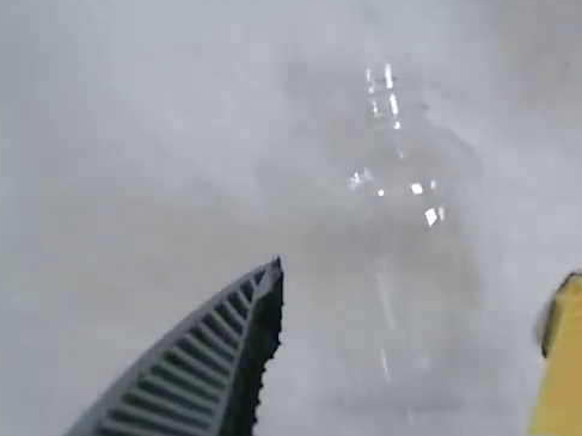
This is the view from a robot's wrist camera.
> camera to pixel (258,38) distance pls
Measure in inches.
5.9 inches
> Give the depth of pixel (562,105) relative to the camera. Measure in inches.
5.4 inches
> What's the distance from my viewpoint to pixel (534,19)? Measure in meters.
0.132 meters
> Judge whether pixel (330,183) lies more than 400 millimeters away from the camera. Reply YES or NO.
NO
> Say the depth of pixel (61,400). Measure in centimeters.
20.6 centimeters
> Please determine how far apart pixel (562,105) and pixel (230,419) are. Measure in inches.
4.4 inches
